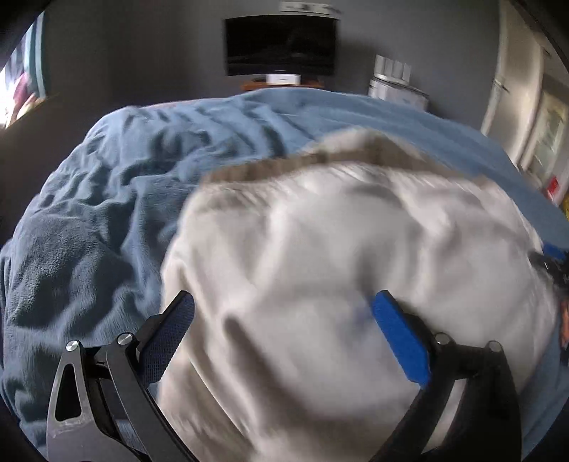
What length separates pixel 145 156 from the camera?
0.325m

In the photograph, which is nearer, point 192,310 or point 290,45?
point 192,310

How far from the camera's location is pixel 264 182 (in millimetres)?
179

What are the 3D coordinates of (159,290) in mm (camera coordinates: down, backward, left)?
(58, -189, 126)

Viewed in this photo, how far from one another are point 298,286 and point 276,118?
1.390 ft

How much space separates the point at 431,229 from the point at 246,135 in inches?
14.03

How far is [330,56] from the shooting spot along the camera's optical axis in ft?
3.446

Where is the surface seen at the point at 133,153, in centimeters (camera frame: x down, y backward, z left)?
(-15.8, -33.7, 29.9)

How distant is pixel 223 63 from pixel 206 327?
165.3 centimetres

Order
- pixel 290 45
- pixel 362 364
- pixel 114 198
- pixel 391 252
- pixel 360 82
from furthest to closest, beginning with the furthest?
pixel 360 82
pixel 290 45
pixel 114 198
pixel 391 252
pixel 362 364

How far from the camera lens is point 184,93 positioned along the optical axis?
1.283 metres

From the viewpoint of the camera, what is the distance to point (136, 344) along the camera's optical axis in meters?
0.060

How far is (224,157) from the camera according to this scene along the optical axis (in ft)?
1.075

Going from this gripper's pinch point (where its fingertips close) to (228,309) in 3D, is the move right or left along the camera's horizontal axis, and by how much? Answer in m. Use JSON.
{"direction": "left", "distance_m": 0.031}

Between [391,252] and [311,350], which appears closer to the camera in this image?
[311,350]

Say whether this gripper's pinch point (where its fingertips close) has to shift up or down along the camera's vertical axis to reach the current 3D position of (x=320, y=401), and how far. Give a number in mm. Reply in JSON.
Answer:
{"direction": "down", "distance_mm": 49}

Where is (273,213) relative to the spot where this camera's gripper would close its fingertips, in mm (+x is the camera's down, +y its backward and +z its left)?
(-48, -24, 8)

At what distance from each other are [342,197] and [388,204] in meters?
0.036

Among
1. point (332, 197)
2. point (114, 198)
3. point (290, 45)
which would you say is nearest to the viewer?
point (332, 197)

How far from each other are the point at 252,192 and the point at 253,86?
124.3cm

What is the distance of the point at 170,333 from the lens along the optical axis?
3.16 inches

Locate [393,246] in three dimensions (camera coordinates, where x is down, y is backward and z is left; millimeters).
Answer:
(9, -129, -70)

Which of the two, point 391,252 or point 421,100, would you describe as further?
point 421,100

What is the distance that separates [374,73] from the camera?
1182 mm

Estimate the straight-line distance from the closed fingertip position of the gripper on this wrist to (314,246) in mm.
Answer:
32

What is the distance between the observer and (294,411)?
8.1 centimetres

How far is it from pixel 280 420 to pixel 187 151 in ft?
1.334
